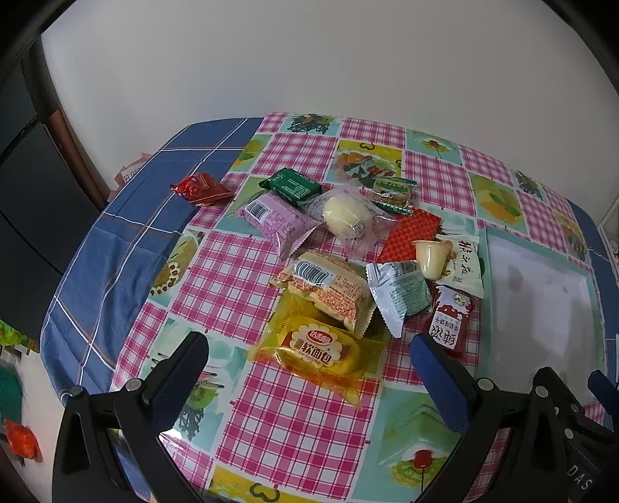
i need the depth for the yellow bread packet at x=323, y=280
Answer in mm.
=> about 213mm
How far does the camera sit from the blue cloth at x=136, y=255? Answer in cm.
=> about 30.0cm
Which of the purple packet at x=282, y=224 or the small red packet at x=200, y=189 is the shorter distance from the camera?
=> the purple packet
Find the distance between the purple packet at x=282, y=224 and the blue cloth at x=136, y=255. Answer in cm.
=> about 24.4cm
